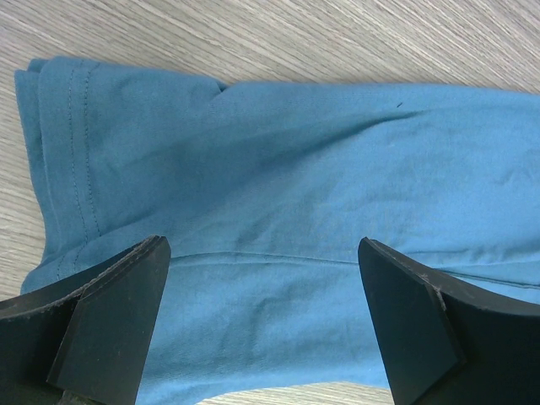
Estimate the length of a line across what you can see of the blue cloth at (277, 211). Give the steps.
Real size ~ 18.9 cm
Edge pixels: (277, 83), (277, 385)
Size in pixels = 385 - 83 = 302 px
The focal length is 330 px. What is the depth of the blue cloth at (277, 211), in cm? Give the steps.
Distance = focal length * real size / size in pixels = 330 * 18.9 / 302 = 20.7 cm
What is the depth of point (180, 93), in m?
0.169
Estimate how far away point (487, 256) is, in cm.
25.2
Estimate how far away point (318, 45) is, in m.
0.194
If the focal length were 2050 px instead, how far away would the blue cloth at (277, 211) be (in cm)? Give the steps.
Distance = focal length * real size / size in pixels = 2050 * 18.9 / 302 = 128.3 cm
